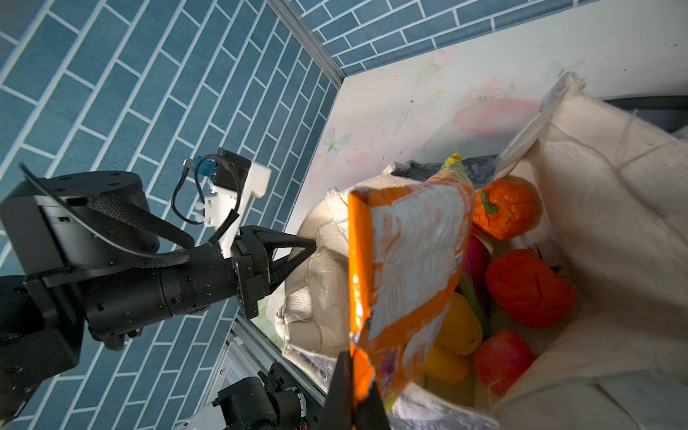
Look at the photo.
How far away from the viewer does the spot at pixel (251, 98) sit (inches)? 23.8 inches
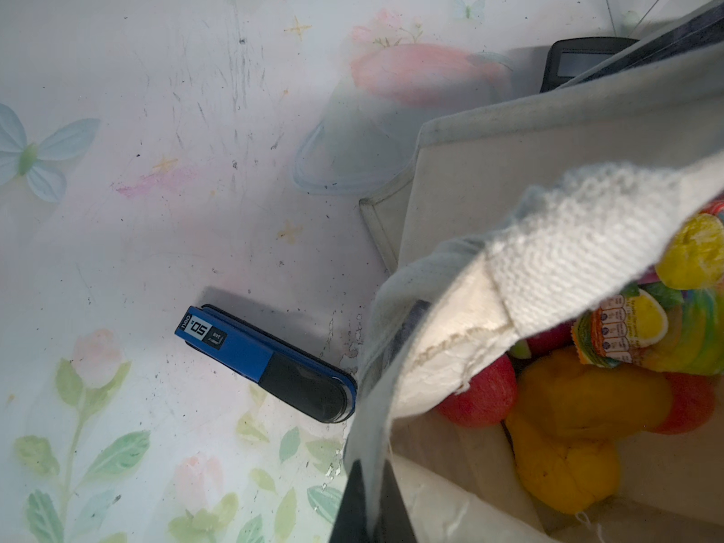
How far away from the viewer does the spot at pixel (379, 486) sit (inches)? 2.8 inches
